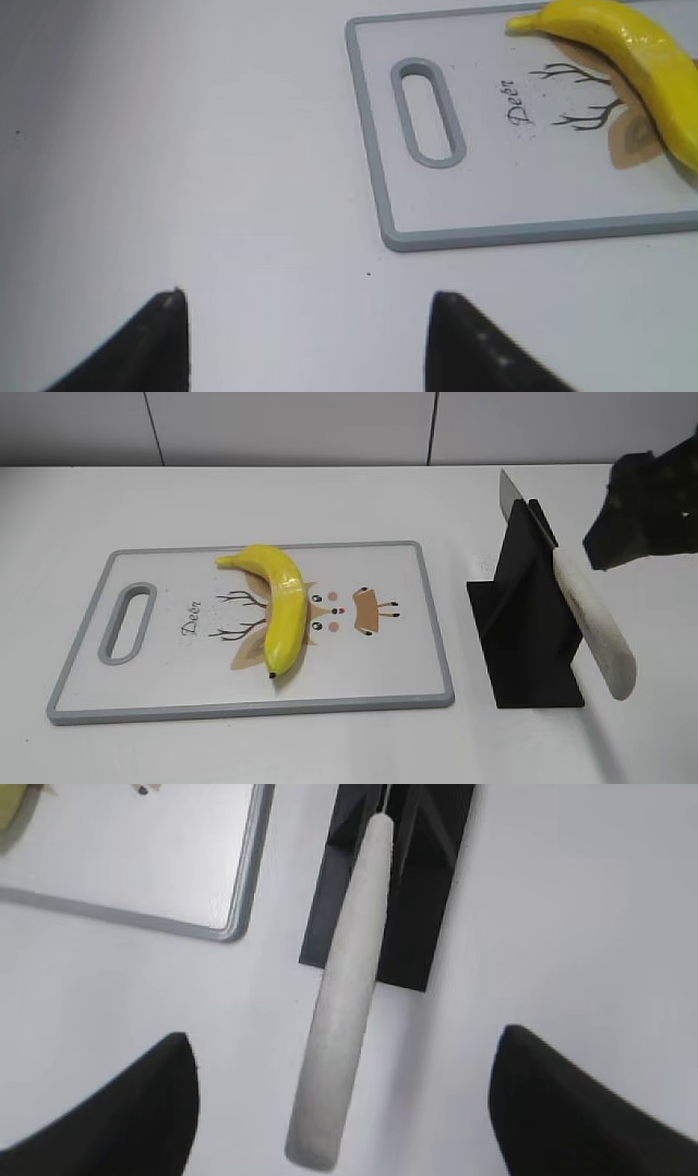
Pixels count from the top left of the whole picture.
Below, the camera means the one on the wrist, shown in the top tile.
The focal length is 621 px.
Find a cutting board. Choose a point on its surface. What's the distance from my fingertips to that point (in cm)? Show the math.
Where the fingertips would meet: at (306, 341), depth ≈ 12.0 cm
Cutting board: at (394, 154), depth ≈ 43.4 cm
Forward = object depth - fingertip depth = 43.4 - 12.0 = 31.4 cm
Right of the fingertips ≈ 6.7 cm
Down from the fingertips ≈ -4.6 cm
Total distance = √(forward² + right² + down²) = √(31.4² + 6.7² + (-4.6)²) = 32.4 cm
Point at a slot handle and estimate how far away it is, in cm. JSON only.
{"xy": [428, 112], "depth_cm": 46.1}
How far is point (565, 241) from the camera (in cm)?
39.2
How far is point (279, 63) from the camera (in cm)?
50.6
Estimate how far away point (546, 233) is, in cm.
38.8
